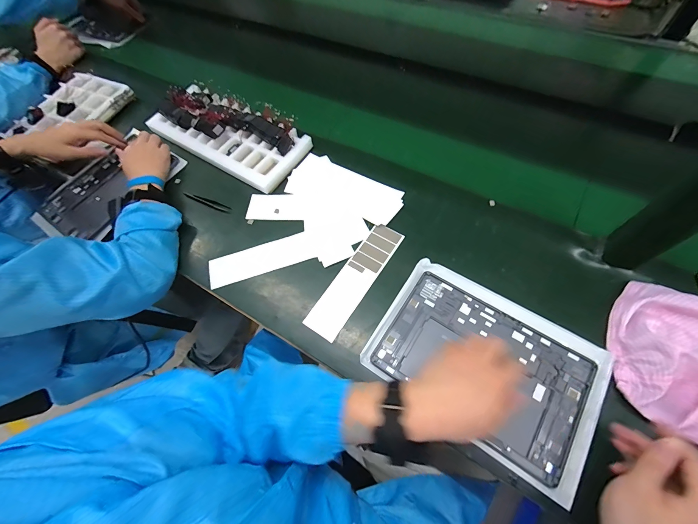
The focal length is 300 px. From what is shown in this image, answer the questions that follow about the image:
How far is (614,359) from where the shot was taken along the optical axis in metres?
0.394

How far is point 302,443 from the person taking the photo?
0.293m

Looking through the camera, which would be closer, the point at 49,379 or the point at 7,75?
the point at 49,379

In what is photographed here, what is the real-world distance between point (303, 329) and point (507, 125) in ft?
2.460

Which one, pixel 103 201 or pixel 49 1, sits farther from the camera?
pixel 49 1

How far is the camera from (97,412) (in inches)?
9.10

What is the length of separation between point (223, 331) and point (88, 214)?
47.5cm

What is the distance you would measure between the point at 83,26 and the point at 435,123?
117.8 centimetres

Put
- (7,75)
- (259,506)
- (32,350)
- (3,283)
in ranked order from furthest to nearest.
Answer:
(7,75)
(32,350)
(3,283)
(259,506)

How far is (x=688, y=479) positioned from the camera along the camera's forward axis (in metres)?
0.269

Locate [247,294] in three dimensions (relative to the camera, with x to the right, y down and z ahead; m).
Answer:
(-0.167, 0.053, 0.488)

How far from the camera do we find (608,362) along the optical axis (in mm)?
395

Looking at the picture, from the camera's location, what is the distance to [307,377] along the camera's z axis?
12.84 inches

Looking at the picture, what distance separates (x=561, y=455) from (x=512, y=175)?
0.594 meters

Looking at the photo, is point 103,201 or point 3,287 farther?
point 103,201

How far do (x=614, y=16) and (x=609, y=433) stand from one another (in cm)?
109.2

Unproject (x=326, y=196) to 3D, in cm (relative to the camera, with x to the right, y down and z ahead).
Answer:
(-4.6, -13.6, 61.8)

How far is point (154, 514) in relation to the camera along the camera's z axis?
177 mm

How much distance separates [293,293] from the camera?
0.478 m

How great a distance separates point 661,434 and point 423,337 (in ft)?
0.832

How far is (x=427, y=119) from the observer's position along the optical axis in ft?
2.681

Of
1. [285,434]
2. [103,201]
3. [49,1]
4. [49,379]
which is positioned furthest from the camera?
[49,1]

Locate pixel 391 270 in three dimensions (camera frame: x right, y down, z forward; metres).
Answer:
(0.070, 0.014, 0.487)
